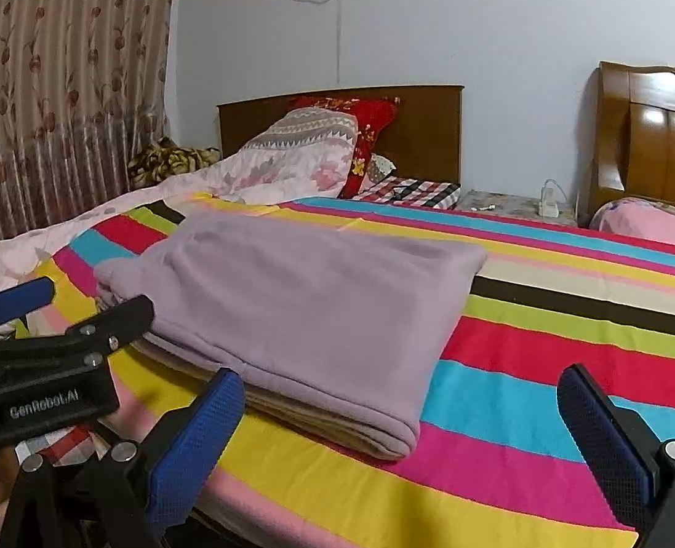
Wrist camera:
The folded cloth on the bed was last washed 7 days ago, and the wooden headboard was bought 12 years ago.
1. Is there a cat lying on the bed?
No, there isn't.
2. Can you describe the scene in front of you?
You are in a bedroom, facing a bed with a colorful cover and a folded, soft-looking cloth on top of it. Pillows and bedding are piled near a wooden headboard, with a curtain to the left and a plain wall behind. Parts of black and blue grippers are visible at the edges of the view.
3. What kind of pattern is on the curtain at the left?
A floral pattern
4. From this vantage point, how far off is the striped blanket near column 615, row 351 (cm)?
Roughly 23.3 centimetres.
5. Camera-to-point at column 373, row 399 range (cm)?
Depth: 18.1 centimetres.
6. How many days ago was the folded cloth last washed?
7 days ago
